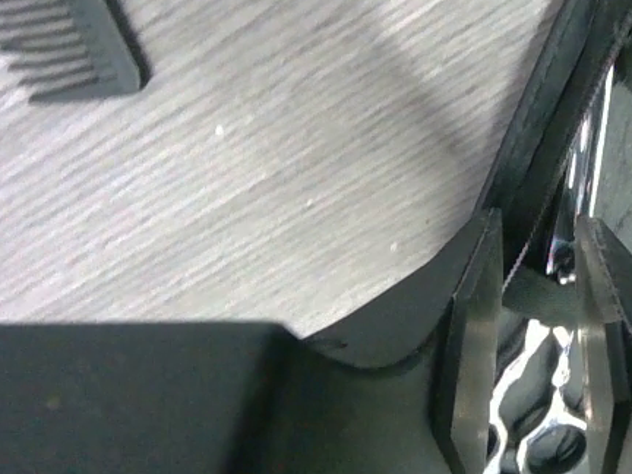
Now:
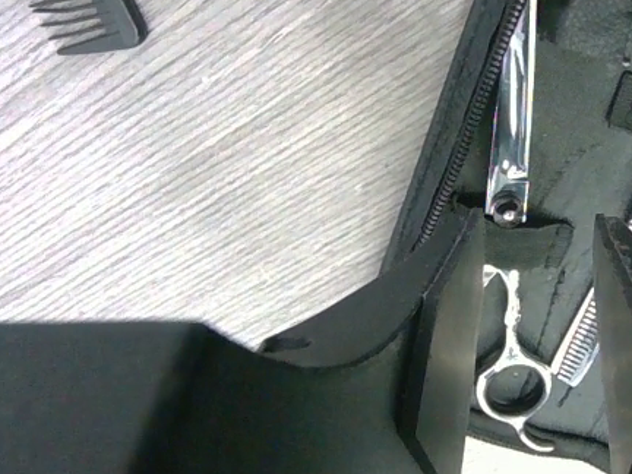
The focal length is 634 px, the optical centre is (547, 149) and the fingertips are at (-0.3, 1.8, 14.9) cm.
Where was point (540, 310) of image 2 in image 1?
[584, 367]
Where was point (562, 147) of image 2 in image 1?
[625, 196]
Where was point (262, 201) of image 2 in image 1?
[279, 265]
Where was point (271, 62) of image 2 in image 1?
[301, 109]
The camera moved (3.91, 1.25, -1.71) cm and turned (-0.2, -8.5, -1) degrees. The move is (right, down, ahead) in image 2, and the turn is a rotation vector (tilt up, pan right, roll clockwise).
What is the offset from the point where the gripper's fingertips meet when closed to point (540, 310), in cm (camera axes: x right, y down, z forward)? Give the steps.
In image 1: (584, 367)
Lens distortion: small
Without the rotation = (584, 367) rotated by (0.2, 8.5, 1) degrees = (676, 370)
Parallax in x = 676 - 540 = 136 px
Pixels from centre = 676 - 547 = 129 px
Depth = (focal length * move right - pixels from centre * move ahead) / parallax = (634 * 3.91 - 129 * (-1.71)) / 136 = (2478.94 - (-220.59)) / 136 = 2699.53 / 136 = 19.8 cm
Right of the camera = (x - centre x) * depth / focal length = (540 - 547) * 19.8 / 634 = -0.2 cm
Down from the camera = (y - centre y) * depth / focal length = (310 - 149) * 19.8 / 634 = 5.0 cm
From the fingertips = (right, down, depth) - fingertips = (-0.2, 5.0, 19.8) - (-0.3, 1.8, 14.9) = (0.1, 3.2, 4.9) cm
Would the fingertips close on that exact spot? no
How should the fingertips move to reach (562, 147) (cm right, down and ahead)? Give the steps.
In image 1: (625, 196)
Lens distortion: small
Without the rotation = (625, 196) rotated by (0.2, 8.5, 1) degrees = (722, 197)
Parallax in x = 722 - 562 = 160 px
Pixels from centre = 722 - 547 = 175 px
Depth = (focal length * move right - pixels from centre * move ahead) / parallax = (634 * 3.91 - 175 * (-1.71)) / 160 = (2478.94 - (-299.25)) / 160 = 2778.19 / 160 = 17.4 cm
Right of the camera = (x - centre x) * depth / focal length = (562 - 547) * 17.4 / 634 = 0.4 cm
Down from the camera = (y - centre y) * depth / focal length = (147 - 149) * 17.4 / 634 = -0.1 cm
From the fingertips = (right, down, depth) - fingertips = (0.4, -0.1, 17.4) - (-0.3, 1.8, 14.9) = (0.7, -1.9, 2.5) cm
Would the fingertips close on that exact spot? no
